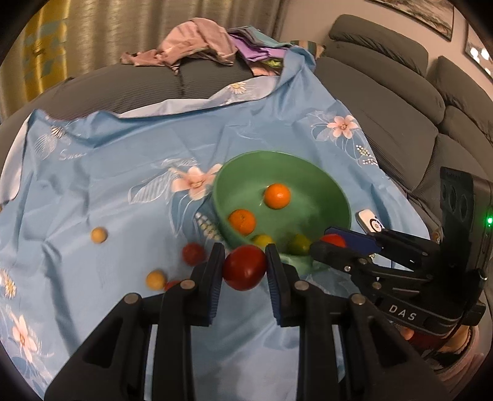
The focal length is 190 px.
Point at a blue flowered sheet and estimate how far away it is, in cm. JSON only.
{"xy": [123, 173], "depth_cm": 32.7}
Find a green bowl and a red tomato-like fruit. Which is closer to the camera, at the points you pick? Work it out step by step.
Green bowl: at (339, 197), depth ≈ 27.9 cm
Red tomato-like fruit: at (245, 267), depth ≈ 10.0 cm
Compare the depths: 10.0 < 27.9
Closer to the camera: red tomato-like fruit
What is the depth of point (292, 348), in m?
0.17
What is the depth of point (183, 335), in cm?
4.8
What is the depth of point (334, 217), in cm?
28.4
